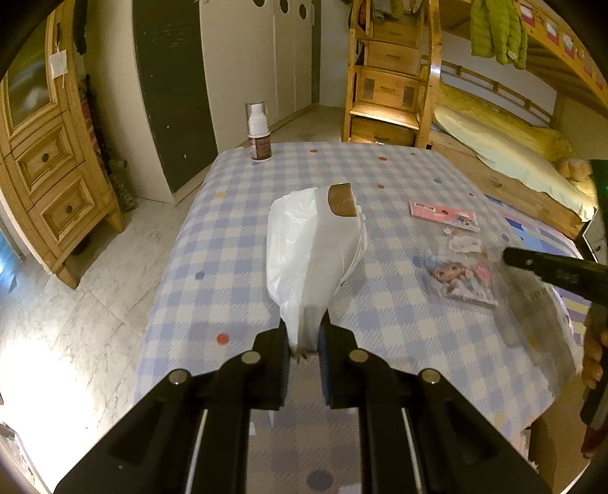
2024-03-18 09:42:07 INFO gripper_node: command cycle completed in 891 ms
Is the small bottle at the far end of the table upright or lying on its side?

It is upright.

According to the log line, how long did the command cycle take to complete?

891 ms

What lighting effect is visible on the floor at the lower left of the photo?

A bright, overexposed glare

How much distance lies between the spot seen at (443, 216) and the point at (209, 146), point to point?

118.5 centimeters

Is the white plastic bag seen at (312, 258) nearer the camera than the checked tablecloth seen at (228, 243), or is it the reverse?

the white plastic bag

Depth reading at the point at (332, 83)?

209.1 centimeters

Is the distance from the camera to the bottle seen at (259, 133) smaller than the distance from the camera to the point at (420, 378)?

no

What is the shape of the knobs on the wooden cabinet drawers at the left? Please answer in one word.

Round

